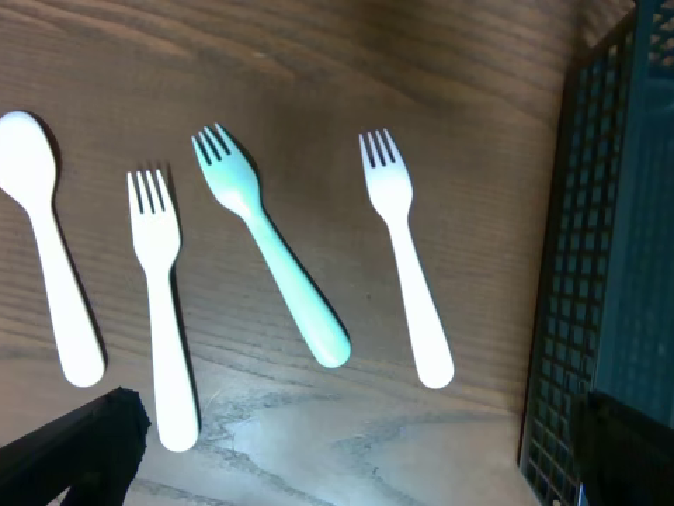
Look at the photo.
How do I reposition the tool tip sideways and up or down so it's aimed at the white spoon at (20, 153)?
Left 7.4 inches, up 0.4 inches.

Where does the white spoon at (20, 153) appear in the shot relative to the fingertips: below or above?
Above.

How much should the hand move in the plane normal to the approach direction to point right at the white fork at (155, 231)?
Left 4.5 inches, down 1.2 inches.

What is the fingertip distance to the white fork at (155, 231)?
8.1 inches.

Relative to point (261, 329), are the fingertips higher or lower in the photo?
Lower.

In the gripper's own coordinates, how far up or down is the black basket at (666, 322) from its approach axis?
Down 3.7 inches.

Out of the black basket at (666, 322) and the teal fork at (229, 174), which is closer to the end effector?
The teal fork.

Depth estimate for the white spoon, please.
10.0 inches.

